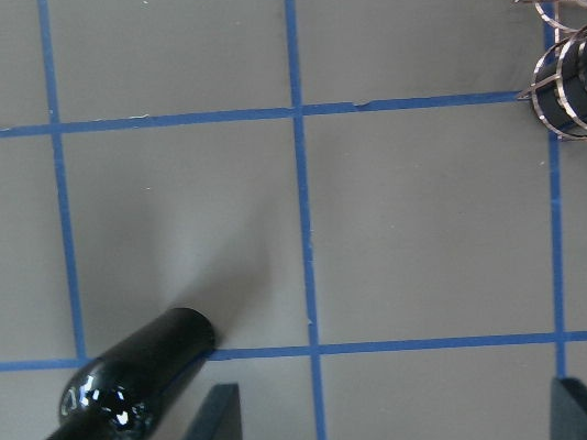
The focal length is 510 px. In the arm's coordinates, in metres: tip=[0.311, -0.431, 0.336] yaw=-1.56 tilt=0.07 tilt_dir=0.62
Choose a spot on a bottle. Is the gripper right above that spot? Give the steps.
Bottle: pixel (115, 400)
Spot straight below the gripper: (382, 250)
Error right in the picture ≈ -0.183 m
Error up in the picture ≈ -0.079 m
Picture right, in the arm's axes = (cos(yaw), sin(yaw)) = (cos(-1.56), sin(-1.56)) = (0.011, -1.000)
Picture up, in the arm's axes = (-sin(yaw), cos(yaw)) = (1.000, 0.011)
Move = error right · picture right + error up · picture up = -0.183 · (0.011, -1.000) + (-0.079) · (1.000, 0.011) = (-0.081, 0.182) m
New position = tip + move = (0.311, -0.431) + (-0.081, 0.182) = (0.230, -0.249) m
Distance to move = √((-0.081)² + 0.182²) = 0.199 m
Lined up (within 0.02 m)? 0.199 ≥ 0.02, so no
